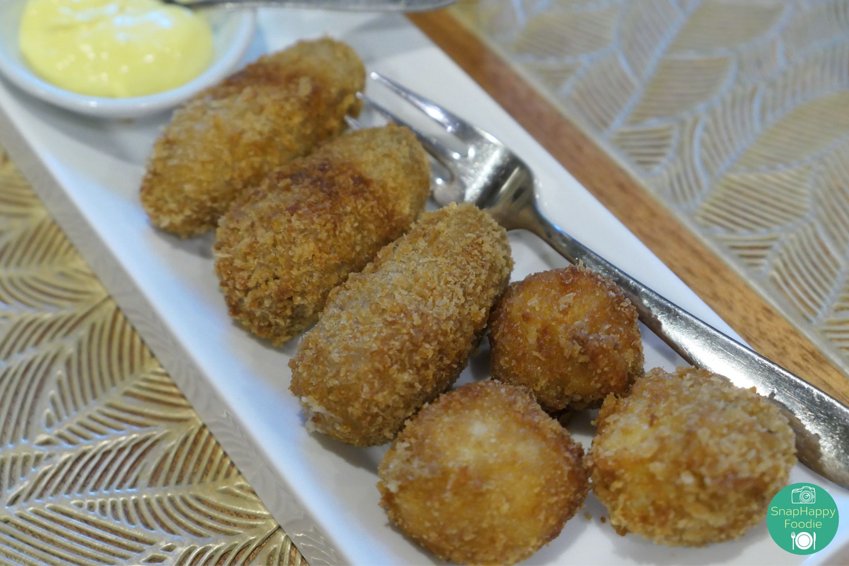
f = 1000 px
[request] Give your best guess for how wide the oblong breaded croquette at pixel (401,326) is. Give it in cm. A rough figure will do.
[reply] around 3 centimetres
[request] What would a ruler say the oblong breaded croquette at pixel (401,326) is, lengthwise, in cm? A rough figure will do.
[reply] around 6 centimetres
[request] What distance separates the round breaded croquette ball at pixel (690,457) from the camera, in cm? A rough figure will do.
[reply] around 20 centimetres
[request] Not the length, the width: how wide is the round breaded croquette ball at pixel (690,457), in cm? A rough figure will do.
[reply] around 4 centimetres
